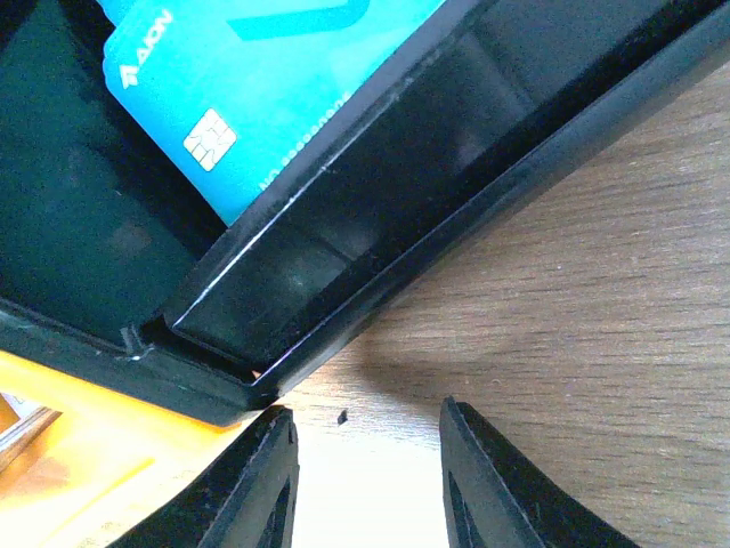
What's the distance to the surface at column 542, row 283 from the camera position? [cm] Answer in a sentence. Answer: From the viewpoint of this photo, the surface at column 542, row 283 is 9 centimeters away.
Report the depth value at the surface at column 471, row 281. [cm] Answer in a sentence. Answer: Seen from the camera, the surface at column 471, row 281 lies at a depth of 9 centimeters.
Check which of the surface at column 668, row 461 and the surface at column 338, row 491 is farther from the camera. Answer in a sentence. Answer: Of the surface at column 668, row 461 and the surface at column 338, row 491, the more remote from the camera is the surface at column 338, row 491.
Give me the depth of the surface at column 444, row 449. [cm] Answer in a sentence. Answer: The scene depth at the surface at column 444, row 449 is 10 centimeters.
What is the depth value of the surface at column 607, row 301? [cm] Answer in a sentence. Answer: The surface at column 607, row 301 is at a depth of 8 centimeters.
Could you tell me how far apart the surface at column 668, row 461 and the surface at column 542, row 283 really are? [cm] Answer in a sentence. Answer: The direct distance between the surface at column 668, row 461 and the surface at column 542, row 283 works out to 4 centimeters.
